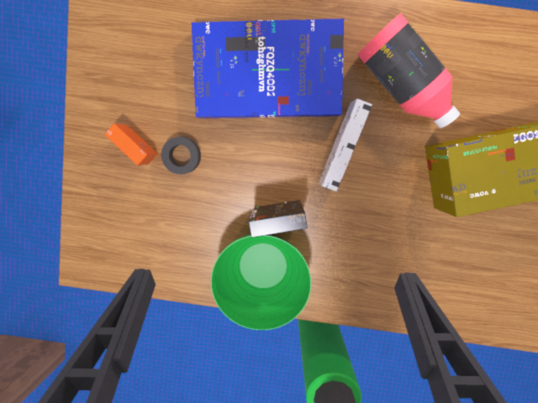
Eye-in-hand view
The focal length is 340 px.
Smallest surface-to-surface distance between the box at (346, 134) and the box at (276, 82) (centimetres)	0.9
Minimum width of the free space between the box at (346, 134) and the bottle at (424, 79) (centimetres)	3.1
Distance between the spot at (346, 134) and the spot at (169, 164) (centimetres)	25.6
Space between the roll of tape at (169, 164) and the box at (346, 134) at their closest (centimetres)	18.2
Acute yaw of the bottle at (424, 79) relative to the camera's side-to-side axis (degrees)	47
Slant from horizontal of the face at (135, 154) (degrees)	0
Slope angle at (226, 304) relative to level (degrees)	77
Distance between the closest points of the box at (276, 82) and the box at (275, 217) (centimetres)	12.3
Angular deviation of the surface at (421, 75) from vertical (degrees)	81
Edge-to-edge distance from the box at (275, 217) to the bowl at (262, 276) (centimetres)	0.5
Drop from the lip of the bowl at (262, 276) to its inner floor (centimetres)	6.9
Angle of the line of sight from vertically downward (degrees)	9
